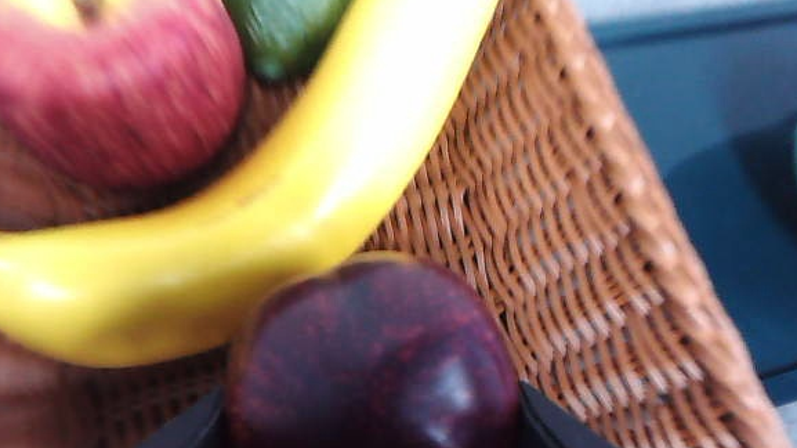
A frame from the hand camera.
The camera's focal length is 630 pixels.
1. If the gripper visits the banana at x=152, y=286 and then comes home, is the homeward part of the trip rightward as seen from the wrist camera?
Yes.
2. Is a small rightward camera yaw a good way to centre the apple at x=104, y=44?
No.
